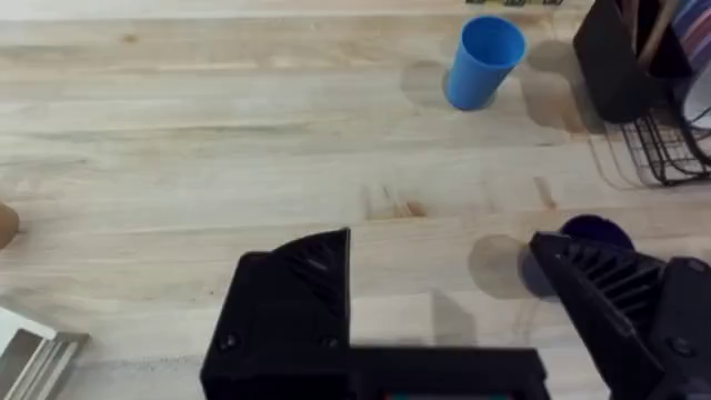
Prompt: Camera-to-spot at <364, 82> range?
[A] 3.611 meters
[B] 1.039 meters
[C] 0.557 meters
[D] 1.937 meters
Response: [C]

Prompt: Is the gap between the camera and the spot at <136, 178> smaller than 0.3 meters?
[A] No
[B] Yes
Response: [A]

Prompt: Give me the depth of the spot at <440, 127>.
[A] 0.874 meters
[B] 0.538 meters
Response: [B]

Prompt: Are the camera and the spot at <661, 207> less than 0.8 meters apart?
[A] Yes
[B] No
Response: [A]

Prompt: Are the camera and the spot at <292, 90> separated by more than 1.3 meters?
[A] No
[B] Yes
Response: [A]

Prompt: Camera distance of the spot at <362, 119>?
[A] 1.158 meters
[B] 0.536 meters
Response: [B]

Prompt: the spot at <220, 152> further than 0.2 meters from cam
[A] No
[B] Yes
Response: [B]

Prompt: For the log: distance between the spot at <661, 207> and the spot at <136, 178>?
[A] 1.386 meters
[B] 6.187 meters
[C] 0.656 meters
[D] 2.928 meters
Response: [C]

